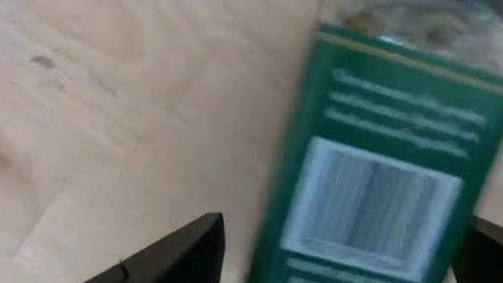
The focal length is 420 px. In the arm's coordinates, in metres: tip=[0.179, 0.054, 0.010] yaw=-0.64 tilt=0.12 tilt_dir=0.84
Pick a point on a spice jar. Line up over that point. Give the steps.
Spice jar: pixel (396, 181)
Going straight down, the gripper lands at: (334, 227)
Error right in the picture ≈ 0.008 m
Error up in the picture ≈ 0.021 m
Picture right, in the arm's axes = (cos(yaw), sin(yaw)) = (cos(-0.64), sin(-0.64)) = (0.802, -0.597)
Picture up, in the arm's axes = (-sin(yaw), cos(yaw)) = (0.597, 0.802)
Move = error right · picture right + error up · picture up = 0.008 · (0.802, -0.597) + 0.021 · (0.597, 0.802) = (0.019, 0.012) m
Target = tip + move = (0.179, 0.054) + (0.019, 0.012) = (0.198, 0.066) m
Length of the move = √(0.019² + 0.012²) = 0.022 m
Already lined up (within 0.02 m)? 0.022 ≥ 0.02, so no
